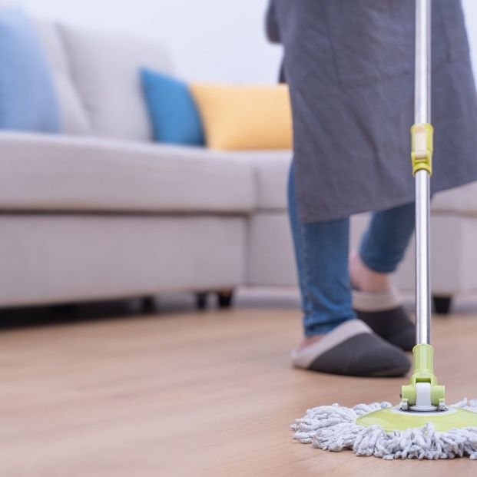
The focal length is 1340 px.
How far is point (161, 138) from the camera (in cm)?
490.7
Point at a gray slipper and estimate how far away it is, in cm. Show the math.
Location: (352, 353)
Edges: (294, 350), (406, 356)
Size in pixels = √((406 - 294)² + (356 - 350)²) = 112 px
Actual size ≈ 25.0 cm
Depth = focal length · actual size / size in pixels = 1340 · 25.0 / 112 = 299.1 cm
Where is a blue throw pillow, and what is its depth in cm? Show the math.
Location: (171, 109)
Edges: (145, 68), (193, 144)
Size in pixels = √((193 - 145)² + (144 - 68)²) = 90 px
Actual size ≈ 33.0 cm
Depth = focal length · actual size / size in pixels = 1340 · 33.0 / 90 = 491.3 cm
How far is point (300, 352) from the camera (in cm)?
306.5
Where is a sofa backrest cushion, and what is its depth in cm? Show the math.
Location: (111, 80)
Edges: (91, 31), (137, 140)
Size in pixels = √((137 - 91)² + (140 - 31)²) = 118 px
Actual size ≈ 43.2 cm
Depth = focal length · actual size / size in pixels = 1340 · 43.2 / 118 = 490.6 cm
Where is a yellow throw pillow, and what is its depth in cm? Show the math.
Location: (244, 116)
Edges: (197, 106), (291, 125)
Size in pixels = √((291 - 197)² + (125 - 106)²) = 96 px
Actual size ≈ 35.1 cm
Depth = focal length · actual size / size in pixels = 1340 · 35.1 / 96 = 489.9 cm
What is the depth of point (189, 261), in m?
4.100
